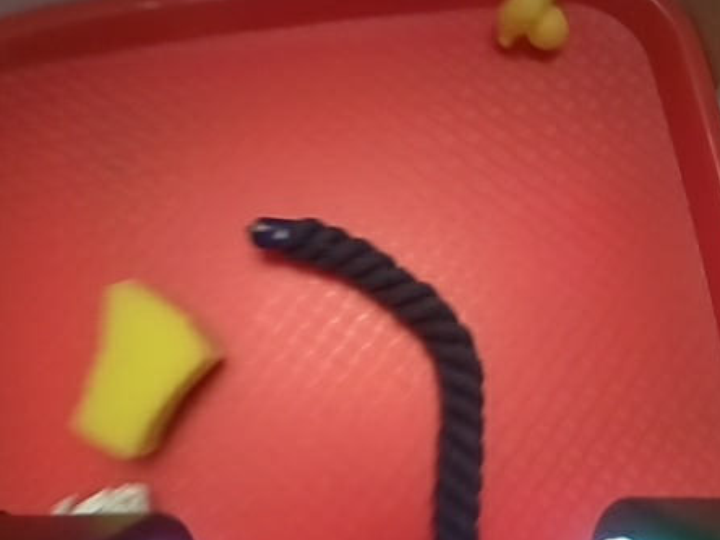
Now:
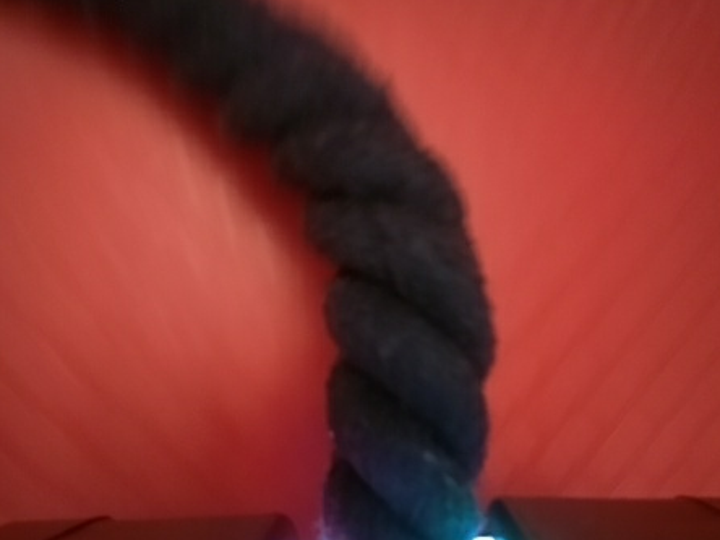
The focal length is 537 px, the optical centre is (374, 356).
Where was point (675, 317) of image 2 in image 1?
[581, 334]
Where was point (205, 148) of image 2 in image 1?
[363, 292]
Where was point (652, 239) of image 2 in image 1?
[563, 300]
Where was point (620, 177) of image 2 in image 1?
[542, 276]
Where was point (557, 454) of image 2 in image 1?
[532, 404]
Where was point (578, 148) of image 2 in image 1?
[520, 267]
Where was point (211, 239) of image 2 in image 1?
[369, 328]
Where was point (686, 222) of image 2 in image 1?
[579, 290]
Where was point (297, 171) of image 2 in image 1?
[401, 297]
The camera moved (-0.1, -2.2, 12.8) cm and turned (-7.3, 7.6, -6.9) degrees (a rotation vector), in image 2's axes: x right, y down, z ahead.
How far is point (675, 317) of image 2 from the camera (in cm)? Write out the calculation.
Same point in image 1: (581, 334)
Lens distortion: small
Corrected for the turn = (581, 334) rotated by (7.3, -7.6, 6.9) degrees = (510, 287)
Disparity in x = 510 - 675 = -165 px
Pixels from centre = 510 - 374 = 136 px
Depth = (focal length × move right - pixels from centre × move ahead) / disparity = (537 × (-0.1) - 136 × 12.8) / (-165) = (-53.7 - 1740.8) / (-165) = -1794.5 / (-165) = 10.9 cm
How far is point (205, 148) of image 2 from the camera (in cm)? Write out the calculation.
Same point in image 1: (363, 292)
Lens distortion: small
Corrected for the turn = (363, 292) rotated by (7.3, -7.6, 6.9) degrees = (302, 215)
Disparity in x = 302 - 205 = 97 px
Pixels from centre = 302 - 374 = -72 px
Depth = (focal length × move right - pixels from centre × move ahead) / disparity = (537 × (-0.1) - (-72) × 12.8) / 97 = (-53.7 - (-921.6)) / 97 = 867.9 / 97 = 8.9 cm
